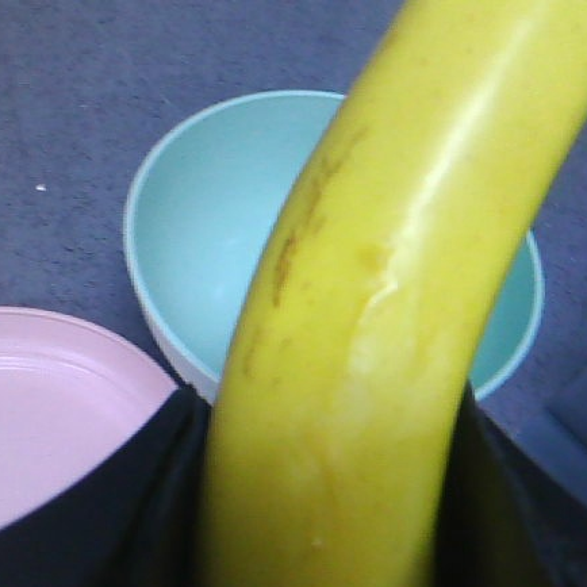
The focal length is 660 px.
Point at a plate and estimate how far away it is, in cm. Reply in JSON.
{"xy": [18, 398], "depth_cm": 31.6}
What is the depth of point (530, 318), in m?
0.303
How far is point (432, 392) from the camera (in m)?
0.098
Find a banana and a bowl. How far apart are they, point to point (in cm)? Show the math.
Banana: pixel (409, 210), depth ≈ 9.7 cm
Bowl: pixel (211, 188), depth ≈ 35.6 cm
Offset in the image plane ≈ 8.9 cm
Depth offset = 35.6 - 9.7 = 25.9 cm
Distance = √(offset in the image plane² + depth offset²) = √(8.9² + 25.9²) = 27.4 cm
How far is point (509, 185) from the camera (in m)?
0.103
